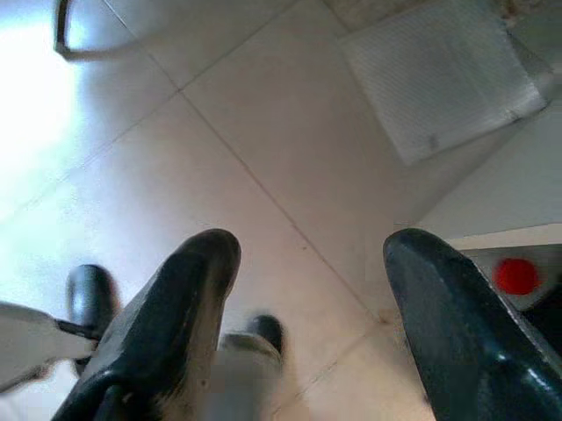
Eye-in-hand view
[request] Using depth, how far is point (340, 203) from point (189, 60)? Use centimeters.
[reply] roughly 36.1 centimeters
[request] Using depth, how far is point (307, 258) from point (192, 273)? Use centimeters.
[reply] roughly 54.8 centimeters
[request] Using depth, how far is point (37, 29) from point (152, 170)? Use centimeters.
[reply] roughly 32.4 centimeters
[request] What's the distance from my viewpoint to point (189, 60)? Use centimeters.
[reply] About 61.6 centimeters from the camera.
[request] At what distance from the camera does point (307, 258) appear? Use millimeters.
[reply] I'd estimate 609 millimeters.
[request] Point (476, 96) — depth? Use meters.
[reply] The depth is 0.605 meters.
